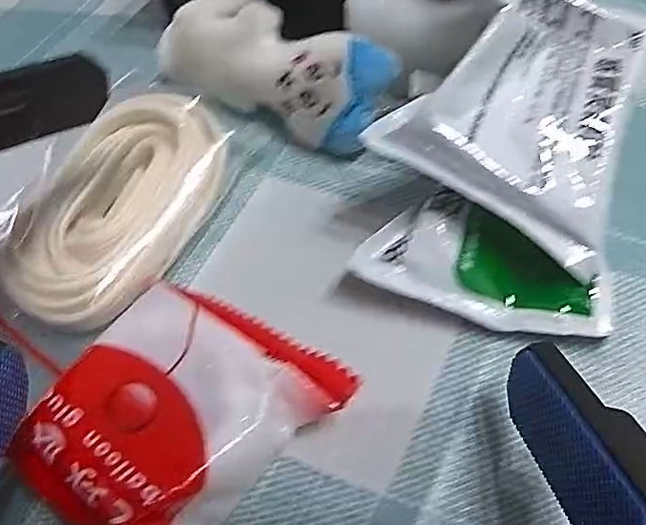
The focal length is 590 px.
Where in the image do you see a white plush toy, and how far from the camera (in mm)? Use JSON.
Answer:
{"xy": [289, 73], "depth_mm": 175}

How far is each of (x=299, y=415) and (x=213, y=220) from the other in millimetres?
76

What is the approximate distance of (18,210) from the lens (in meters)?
0.165

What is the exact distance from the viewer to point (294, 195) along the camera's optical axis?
0.178 meters

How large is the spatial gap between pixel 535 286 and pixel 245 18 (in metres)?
0.126

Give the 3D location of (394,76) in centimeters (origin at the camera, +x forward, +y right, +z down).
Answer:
(17.0, 2.2, -5.5)

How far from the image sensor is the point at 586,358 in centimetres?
13.6

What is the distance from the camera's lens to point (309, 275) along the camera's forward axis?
0.161 meters

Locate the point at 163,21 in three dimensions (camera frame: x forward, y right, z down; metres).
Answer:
(0.252, -0.074, -0.113)

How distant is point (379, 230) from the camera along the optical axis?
0.503 ft

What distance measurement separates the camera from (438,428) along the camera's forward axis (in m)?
0.132

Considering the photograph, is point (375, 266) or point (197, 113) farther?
point (197, 113)

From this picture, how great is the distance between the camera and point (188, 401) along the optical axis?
0.116 meters

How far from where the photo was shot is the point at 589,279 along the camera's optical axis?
0.451ft

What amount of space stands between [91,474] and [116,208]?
0.080 metres

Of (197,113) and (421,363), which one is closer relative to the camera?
(421,363)

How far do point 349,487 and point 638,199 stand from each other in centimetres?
11.8

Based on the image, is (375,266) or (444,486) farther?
(375,266)
